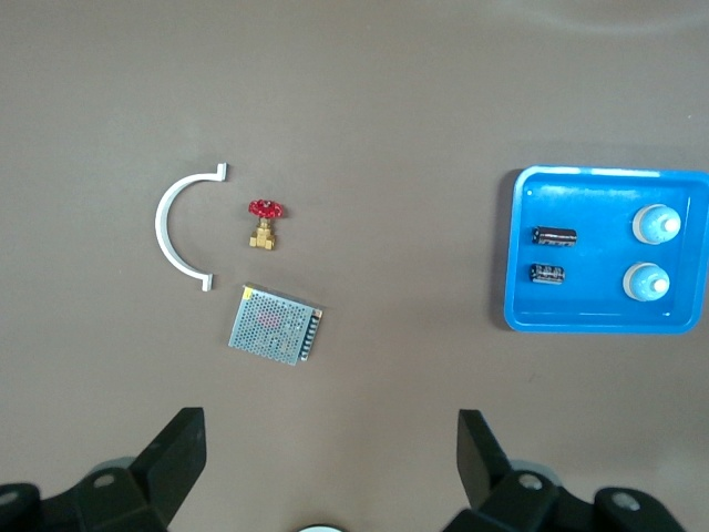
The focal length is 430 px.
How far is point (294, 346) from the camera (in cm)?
68.7
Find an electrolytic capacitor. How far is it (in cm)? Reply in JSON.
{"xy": [545, 235], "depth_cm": 67.7}
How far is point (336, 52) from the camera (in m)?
0.65
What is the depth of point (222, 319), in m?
0.70
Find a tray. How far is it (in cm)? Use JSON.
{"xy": [594, 202], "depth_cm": 69.6}
